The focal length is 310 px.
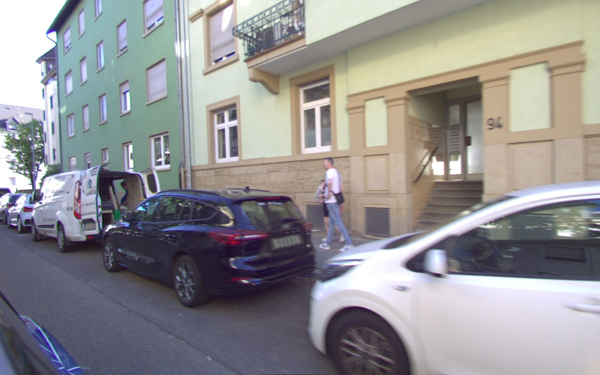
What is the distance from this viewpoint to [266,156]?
916cm

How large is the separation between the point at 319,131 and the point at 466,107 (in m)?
4.10

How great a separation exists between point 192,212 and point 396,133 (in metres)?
4.40

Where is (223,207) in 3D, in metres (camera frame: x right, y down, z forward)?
(-0.88, 0.25, 3.81)

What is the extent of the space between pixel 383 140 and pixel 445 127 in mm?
3157

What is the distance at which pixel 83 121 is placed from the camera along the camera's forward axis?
20492 mm

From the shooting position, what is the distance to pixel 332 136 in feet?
24.9

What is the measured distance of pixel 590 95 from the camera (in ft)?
15.1

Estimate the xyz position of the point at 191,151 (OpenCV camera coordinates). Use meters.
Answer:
(-3.91, -1.27, 11.76)

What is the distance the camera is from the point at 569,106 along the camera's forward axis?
468cm

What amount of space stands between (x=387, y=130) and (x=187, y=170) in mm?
7700

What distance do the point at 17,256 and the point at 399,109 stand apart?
9.27 meters

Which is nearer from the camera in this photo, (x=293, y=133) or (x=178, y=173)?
(x=293, y=133)

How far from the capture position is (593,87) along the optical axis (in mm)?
4585

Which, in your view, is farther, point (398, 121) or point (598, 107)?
point (398, 121)

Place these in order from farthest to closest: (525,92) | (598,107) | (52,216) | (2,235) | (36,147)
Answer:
(36,147) > (2,235) > (52,216) > (525,92) > (598,107)

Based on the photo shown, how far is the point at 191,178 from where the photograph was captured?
11.7m

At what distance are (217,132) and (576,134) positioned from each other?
31.5 feet

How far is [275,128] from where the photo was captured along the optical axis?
888 cm

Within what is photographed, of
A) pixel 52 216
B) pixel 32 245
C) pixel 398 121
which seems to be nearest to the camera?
pixel 398 121

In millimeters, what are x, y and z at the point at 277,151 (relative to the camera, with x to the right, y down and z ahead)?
(-500, -974, 8826)

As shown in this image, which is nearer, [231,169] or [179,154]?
[231,169]

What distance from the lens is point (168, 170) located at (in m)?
13.0
